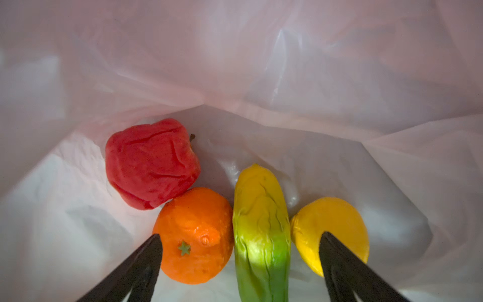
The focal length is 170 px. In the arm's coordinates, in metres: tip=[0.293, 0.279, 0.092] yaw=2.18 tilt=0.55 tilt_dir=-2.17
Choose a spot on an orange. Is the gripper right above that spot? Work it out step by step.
Orange: at (193, 227)
Where the gripper would land: (246, 229)
Gap right in the image ~ -0.038 m
Gap up in the image ~ 0.000 m
Image right, in the arm's axes = (cos(yaw), sin(yaw)) = (cos(2.18), sin(2.18)) = (-0.572, 0.820)
Image up, in the arm's axes = (-sin(yaw), cos(yaw)) = (-0.820, -0.572)
Move = gap right * image right + gap up * image up = -0.038 * (-0.572, 0.820) + 0.000 * (-0.820, -0.572) = (0.022, -0.031) m
Target = tip + move = (0.293, 0.279) + (0.022, -0.031) = (0.315, 0.248) m
Length of the move = sqrt(0.022**2 + (-0.031)**2) = 0.038 m
Lined up (within 0.02 m)? 0.038 >= 0.02, so no
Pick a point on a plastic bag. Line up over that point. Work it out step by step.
Plastic bag: at (336, 90)
Where the gripper would land: (246, 229)
Gap right in the image ~ 0.076 m
Gap up in the image ~ 0.107 m
Image right, in the arm's axes = (cos(yaw), sin(yaw)) = (cos(2.18), sin(2.18)) = (-0.572, 0.820)
Image up, in the arm's axes = (-sin(yaw), cos(yaw)) = (-0.820, -0.572)
Move = gap right * image right + gap up * image up = 0.076 * (-0.572, 0.820) + 0.107 * (-0.820, -0.572) = (-0.131, 0.001) m
Target = tip + move = (0.293, 0.279) + (-0.131, 0.001) = (0.162, 0.280) m
Length of the move = sqrt((-0.131)**2 + 0.001**2) = 0.131 m
Already lined up (within 0.02 m)? 0.131 >= 0.02, so no
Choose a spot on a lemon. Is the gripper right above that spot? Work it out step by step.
Lemon: at (329, 215)
Where the gripper would land: (246, 229)
Gap right in the image ~ 0.059 m
Gap up in the image ~ 0.006 m
Image right, in the arm's axes = (cos(yaw), sin(yaw)) = (cos(2.18), sin(2.18)) = (-0.572, 0.820)
Image up, in the arm's axes = (-sin(yaw), cos(yaw)) = (-0.820, -0.572)
Move = gap right * image right + gap up * image up = 0.059 * (-0.572, 0.820) + 0.006 * (-0.820, -0.572) = (-0.039, 0.045) m
Target = tip + move = (0.293, 0.279) + (-0.039, 0.045) = (0.254, 0.324) m
Length of the move = sqrt((-0.039)**2 + 0.045**2) = 0.060 m
Lined up (within 0.02 m)? 0.060 >= 0.02, so no
